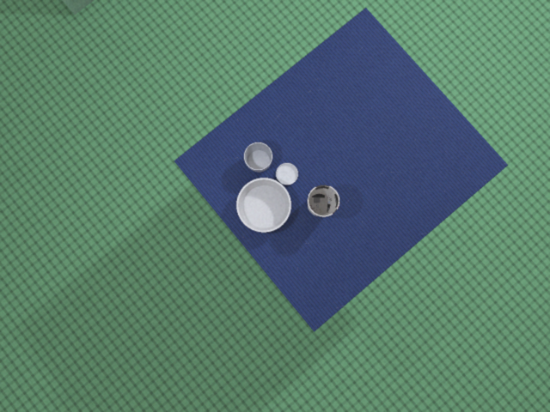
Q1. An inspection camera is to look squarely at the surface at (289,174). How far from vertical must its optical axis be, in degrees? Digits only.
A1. 0

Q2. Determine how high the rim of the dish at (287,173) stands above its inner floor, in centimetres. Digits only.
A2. 0.7

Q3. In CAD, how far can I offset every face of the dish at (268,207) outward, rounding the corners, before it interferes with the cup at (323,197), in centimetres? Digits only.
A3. 4.4

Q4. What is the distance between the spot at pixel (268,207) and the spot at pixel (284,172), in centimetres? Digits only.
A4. 10.6

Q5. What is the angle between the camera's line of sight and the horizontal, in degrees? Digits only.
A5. 84

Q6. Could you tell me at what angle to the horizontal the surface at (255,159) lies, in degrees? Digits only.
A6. 0

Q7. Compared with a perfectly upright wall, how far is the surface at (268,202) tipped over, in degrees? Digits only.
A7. 90

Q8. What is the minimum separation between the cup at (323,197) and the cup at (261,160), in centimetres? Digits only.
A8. 13.2

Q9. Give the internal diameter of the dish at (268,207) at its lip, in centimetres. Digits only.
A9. 13.7

